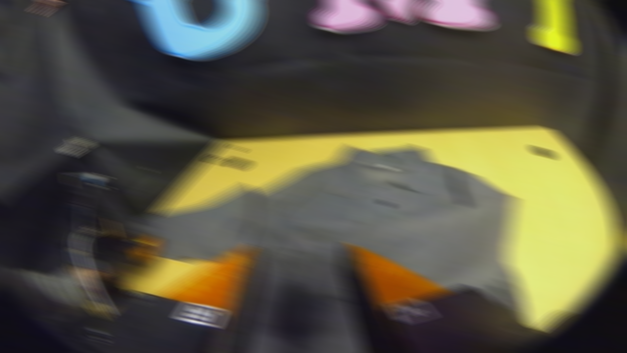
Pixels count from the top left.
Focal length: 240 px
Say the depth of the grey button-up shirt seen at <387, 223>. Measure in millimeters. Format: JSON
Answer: {"estimate_mm": 392}
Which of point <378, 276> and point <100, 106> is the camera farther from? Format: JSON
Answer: {"estimate": "point <100, 106>"}
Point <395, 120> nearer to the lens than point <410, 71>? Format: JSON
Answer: {"estimate": false}
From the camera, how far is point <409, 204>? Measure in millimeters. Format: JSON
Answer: {"estimate_mm": 416}
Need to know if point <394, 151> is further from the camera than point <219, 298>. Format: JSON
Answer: {"estimate": true}
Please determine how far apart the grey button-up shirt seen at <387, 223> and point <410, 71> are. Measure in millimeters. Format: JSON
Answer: {"estimate_mm": 359}
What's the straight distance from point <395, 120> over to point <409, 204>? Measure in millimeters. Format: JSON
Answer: {"estimate_mm": 273}
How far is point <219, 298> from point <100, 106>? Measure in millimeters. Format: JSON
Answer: {"estimate_mm": 813}
